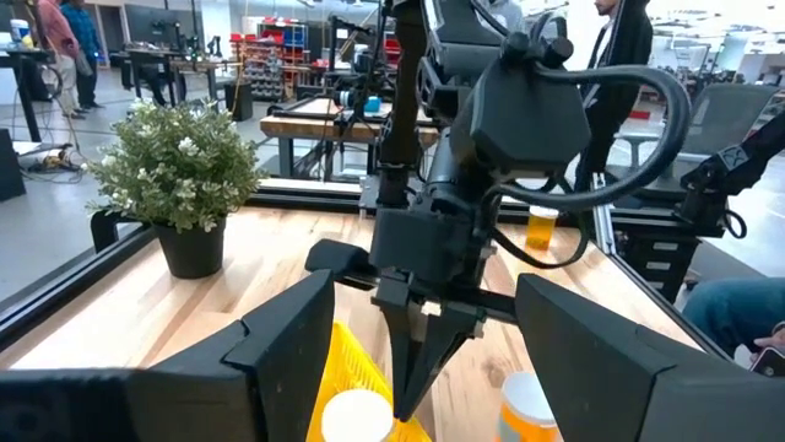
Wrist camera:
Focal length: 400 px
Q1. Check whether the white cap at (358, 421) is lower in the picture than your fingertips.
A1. Yes.

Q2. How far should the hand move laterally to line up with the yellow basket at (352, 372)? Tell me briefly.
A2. Just about 46 mm left.

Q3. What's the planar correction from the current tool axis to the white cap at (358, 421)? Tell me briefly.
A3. 33 mm left and 144 mm down in the tool frame.

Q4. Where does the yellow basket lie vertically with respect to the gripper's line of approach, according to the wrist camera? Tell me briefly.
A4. Go 171 mm down.

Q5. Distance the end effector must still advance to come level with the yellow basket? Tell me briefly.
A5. Roughly 169 mm.

